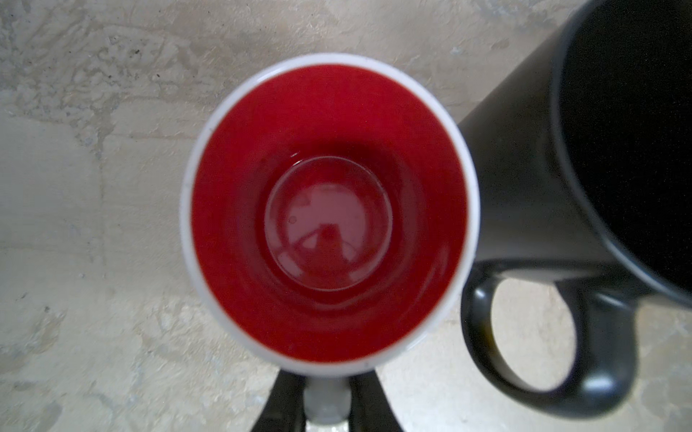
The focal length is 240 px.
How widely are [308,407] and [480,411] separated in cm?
12.5

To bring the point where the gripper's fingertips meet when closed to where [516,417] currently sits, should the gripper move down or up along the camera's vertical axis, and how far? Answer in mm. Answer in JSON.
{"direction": "down", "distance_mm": 58}

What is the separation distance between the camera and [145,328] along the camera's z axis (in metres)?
0.140

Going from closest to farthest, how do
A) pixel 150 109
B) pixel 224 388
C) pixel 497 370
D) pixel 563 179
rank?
pixel 563 179, pixel 497 370, pixel 224 388, pixel 150 109

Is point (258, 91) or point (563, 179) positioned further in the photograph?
point (258, 91)

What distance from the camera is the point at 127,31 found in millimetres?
168

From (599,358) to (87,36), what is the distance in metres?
0.302

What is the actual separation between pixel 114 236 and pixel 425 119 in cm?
18.2

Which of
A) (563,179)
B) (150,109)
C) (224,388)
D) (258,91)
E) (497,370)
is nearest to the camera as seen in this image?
(563,179)

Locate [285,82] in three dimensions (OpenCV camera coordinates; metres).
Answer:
(-0.015, -0.038, 0.078)

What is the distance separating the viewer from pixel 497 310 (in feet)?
0.470

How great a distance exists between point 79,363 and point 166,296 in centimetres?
5.8

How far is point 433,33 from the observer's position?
169 mm

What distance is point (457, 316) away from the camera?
14.2cm

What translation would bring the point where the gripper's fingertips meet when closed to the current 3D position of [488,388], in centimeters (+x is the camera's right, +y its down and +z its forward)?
(9.0, 4.5, 4.3)

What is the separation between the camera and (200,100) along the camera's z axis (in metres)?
0.161

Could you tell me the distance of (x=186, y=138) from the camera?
157 mm

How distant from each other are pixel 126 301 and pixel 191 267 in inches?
4.62

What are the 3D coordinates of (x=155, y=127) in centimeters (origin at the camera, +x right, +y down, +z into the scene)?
(-11.5, -4.9, 15.8)

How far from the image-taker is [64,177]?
0.501ft

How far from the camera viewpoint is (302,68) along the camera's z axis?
2.97 inches

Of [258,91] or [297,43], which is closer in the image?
[258,91]

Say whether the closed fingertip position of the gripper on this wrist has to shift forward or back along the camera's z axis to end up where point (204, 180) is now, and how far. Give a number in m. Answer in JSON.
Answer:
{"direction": "back", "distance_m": 0.019}

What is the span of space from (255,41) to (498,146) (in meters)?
0.166

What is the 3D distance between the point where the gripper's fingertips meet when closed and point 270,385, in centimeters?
6.9

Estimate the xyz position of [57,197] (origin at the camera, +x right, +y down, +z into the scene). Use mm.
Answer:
(-171, -7, 151)

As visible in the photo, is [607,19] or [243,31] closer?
[607,19]
